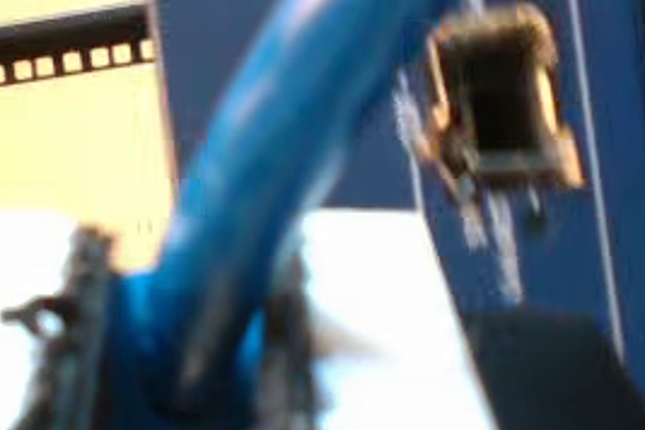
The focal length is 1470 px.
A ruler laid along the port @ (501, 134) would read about 16mm.
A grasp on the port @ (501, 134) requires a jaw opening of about 11mm.
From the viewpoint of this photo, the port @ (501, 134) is 135mm away.
